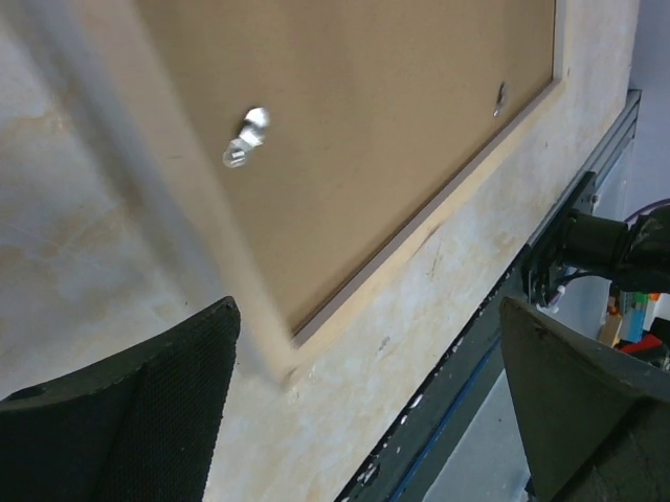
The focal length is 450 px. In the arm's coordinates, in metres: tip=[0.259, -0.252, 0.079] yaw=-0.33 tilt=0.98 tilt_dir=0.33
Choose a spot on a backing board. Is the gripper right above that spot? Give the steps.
Backing board: pixel (358, 115)
Spot straight below the gripper: (248, 263)
Gap right in the picture ≈ 0.063 m
Gap up in the picture ≈ 0.057 m
Picture right, in the arm's axes = (cos(yaw), sin(yaw)) = (cos(-0.33), sin(-0.33)) = (0.946, -0.324)
Picture up, in the arm's axes = (-sin(yaw), cos(yaw)) = (0.324, 0.946)
Move = gap right × picture right + gap up × picture up = 0.063 × (0.946, -0.324) + 0.057 × (0.324, 0.946) = (0.078, 0.034) m
New position = tip + move = (0.259, -0.252) + (0.078, 0.034) = (0.337, -0.218) m
Length of the move = √(0.078² + 0.034²) = 0.085 m
Lined up (within 0.02 m)? 0.085 ≥ 0.02, so no
